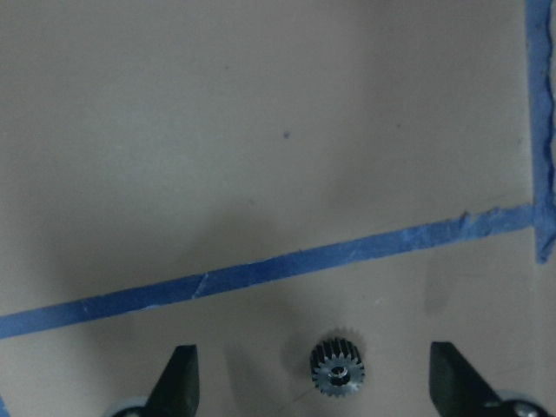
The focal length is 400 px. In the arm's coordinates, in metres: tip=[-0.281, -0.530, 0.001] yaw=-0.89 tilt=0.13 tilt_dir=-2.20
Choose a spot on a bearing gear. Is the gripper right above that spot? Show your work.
Bearing gear: at (336, 375)
Where the gripper would land: (308, 339)
Error right in the image ≈ 0.011 m
Error up in the image ≈ -0.013 m
Image right, in the arm's axes = (cos(yaw), sin(yaw)) = (cos(-0.89), sin(-0.89)) = (0.629, -0.777)
Image up, in the arm's axes = (-sin(yaw), cos(yaw)) = (0.777, 0.629)
Move = error right * image right + error up * image up = 0.011 * (0.629, -0.777) + (-0.013) * (0.777, 0.629) = (-0.003, -0.017) m
Goal = tip + move = (-0.281, -0.530) + (-0.003, -0.017) = (-0.284, -0.547) m
Length of the move = sqrt((-0.003)^2 + (-0.017)^2) = 0.017 m
Lined up (within 0.02 m)? 0.017 < 0.02, so yes
